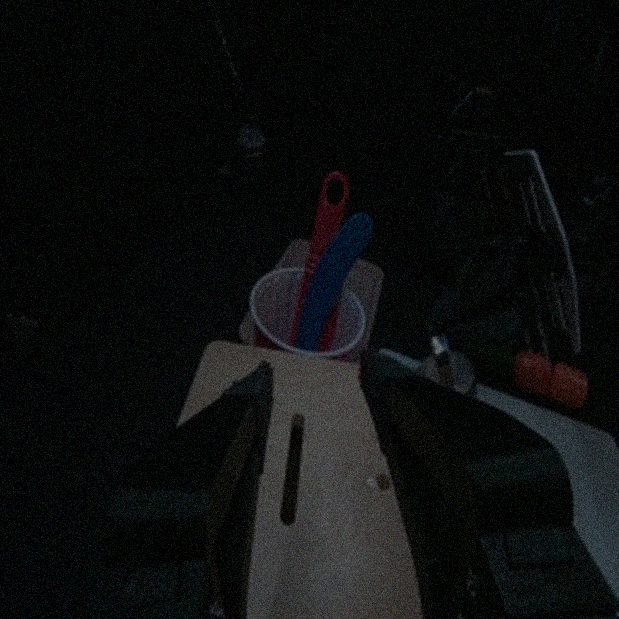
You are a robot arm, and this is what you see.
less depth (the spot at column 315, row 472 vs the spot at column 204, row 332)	The spot at column 315, row 472
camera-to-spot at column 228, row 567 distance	0.100 m
